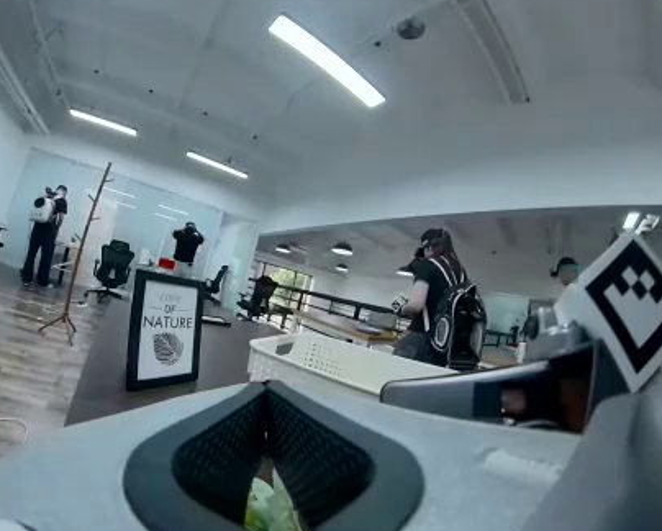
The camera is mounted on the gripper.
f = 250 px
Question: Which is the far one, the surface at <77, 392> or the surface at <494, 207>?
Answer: the surface at <494, 207>

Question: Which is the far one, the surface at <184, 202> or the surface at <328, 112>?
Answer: the surface at <184, 202>

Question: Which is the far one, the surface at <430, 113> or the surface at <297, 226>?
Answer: the surface at <297, 226>

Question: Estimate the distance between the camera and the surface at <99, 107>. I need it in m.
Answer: roughly 2.86m

